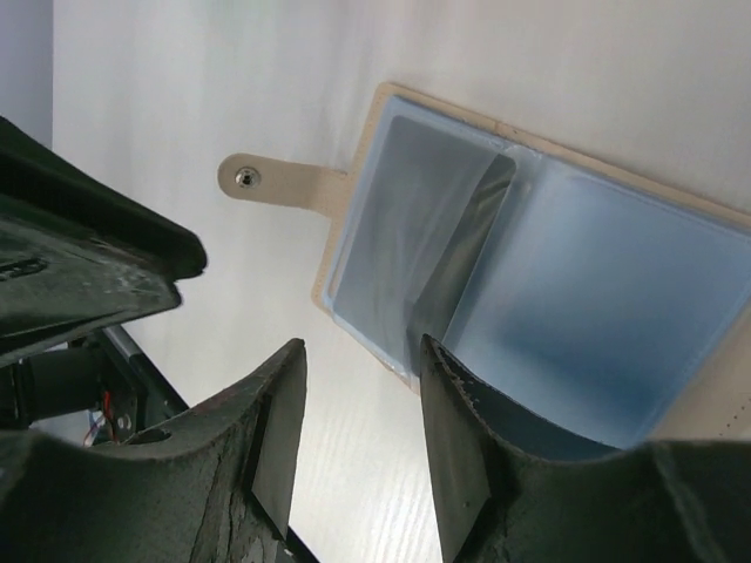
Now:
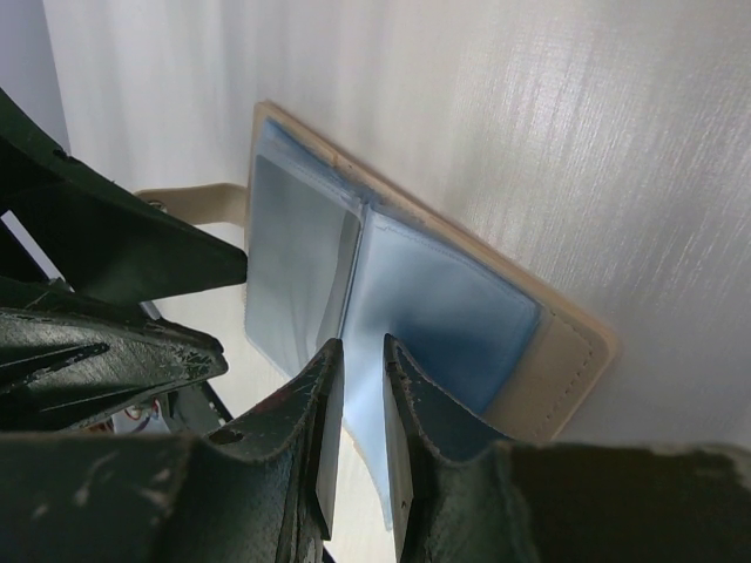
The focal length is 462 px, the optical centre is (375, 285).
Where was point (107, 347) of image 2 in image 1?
moved
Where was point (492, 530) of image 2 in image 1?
on the gripper
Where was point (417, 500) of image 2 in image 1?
on the gripper
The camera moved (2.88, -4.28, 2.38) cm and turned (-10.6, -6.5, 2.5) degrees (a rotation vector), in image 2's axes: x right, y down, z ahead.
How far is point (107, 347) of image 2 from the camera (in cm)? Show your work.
In image 1: it moved, so can't triangulate
Estimated depth ≈ 13.9 cm
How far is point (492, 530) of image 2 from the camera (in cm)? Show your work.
In image 1: it moves with the camera, so can't triangulate
Estimated depth ≈ 4.0 cm
